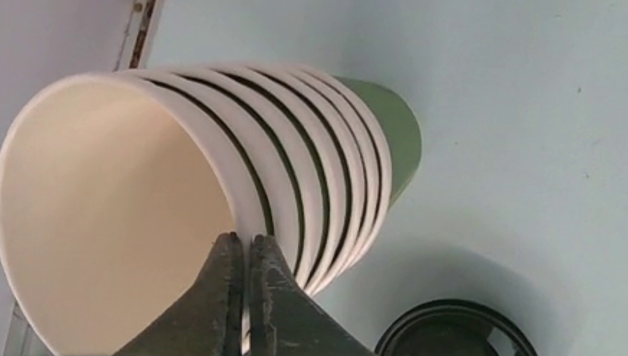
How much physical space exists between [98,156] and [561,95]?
242 mm

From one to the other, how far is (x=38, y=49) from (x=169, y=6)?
0.096m

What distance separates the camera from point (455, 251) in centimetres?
36.3

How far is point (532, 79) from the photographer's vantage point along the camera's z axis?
1.097 ft

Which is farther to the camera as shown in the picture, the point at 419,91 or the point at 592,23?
the point at 419,91

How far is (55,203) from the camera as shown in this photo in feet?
0.601

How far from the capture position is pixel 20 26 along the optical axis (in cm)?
38.6

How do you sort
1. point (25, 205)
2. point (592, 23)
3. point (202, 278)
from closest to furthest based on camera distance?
point (202, 278) < point (25, 205) < point (592, 23)

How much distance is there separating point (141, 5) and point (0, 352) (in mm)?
329

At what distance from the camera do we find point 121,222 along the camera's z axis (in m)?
0.202

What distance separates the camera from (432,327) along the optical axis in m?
0.345

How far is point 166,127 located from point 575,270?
0.240 metres

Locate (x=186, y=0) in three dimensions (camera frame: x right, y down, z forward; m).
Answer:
(-0.085, -0.117, 0.402)

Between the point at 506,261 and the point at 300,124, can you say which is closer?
the point at 300,124

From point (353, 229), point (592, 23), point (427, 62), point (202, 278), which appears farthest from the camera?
point (427, 62)

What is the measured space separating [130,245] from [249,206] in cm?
7.5

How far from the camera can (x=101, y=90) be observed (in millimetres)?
162

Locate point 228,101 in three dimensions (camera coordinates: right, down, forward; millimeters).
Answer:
(-23, -20, 163)

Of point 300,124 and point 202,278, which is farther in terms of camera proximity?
point 300,124

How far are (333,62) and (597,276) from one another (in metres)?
0.185

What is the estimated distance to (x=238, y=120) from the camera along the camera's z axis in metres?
0.159

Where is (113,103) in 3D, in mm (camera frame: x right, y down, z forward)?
(-60, -22, 180)

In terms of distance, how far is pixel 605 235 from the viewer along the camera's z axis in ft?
1.094
